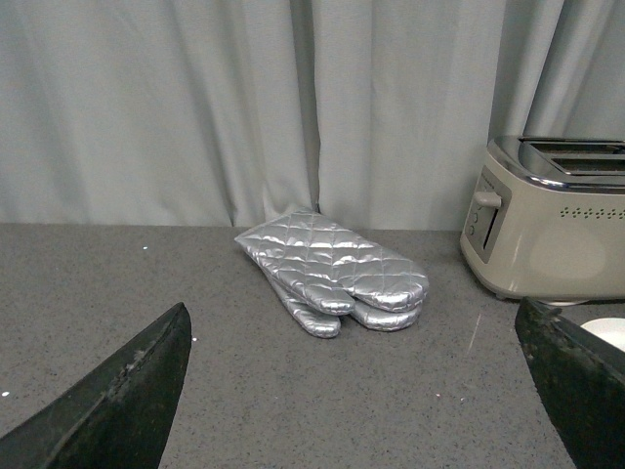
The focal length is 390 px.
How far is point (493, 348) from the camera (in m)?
0.467
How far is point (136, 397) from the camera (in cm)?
7.3
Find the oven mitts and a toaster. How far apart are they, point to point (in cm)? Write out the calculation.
Oven mitts: pixel (332, 269), depth ≈ 54.5 cm
Toaster: pixel (557, 235), depth ≈ 46.4 cm
Gap in the image plane ≈ 26.9 cm
Depth gap = 54.5 - 46.4 = 8.1 cm
Total distance = √(gap in the image plane² + depth gap²) = √(26.9² + 8.1²) = 28.1 cm
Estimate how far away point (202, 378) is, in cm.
42.0
